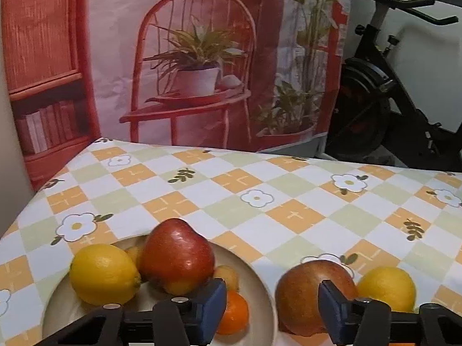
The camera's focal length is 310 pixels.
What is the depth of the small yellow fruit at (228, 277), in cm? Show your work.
Real size ~ 2.5 cm
Edges: (216, 267), (238, 286)
Size in pixels = sqrt((238 - 216)**2 + (286 - 267)**2) = 29 px
Distance from the camera = focal length * real size / size in pixels = 310 * 2.5 / 29 = 26.7 cm
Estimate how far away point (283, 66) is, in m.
1.04
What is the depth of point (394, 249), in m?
0.35
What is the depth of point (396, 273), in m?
0.24
